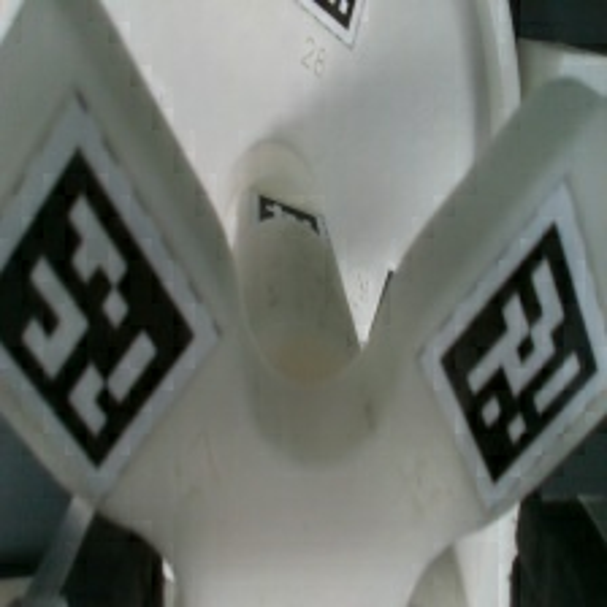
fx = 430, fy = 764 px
Along the viewing direction, how far away is the point at (350, 131)?

Approximately 175 mm

Are the camera and the point at (239, 66) less than 70 mm apart? Yes or no?

No

Compute the depth of the point at (548, 77) in camera coordinates.

Approximately 158 mm

What's the depth to the point at (359, 223)?

Approximately 184 mm

What's the distance from my viewpoint to the point at (326, 25)?

Approximately 164 mm

In this picture, how far from the camera is the point at (443, 28)?

Approximately 169 mm

Checking: how far is the point at (326, 98) from my camera right now?

Approximately 170 mm

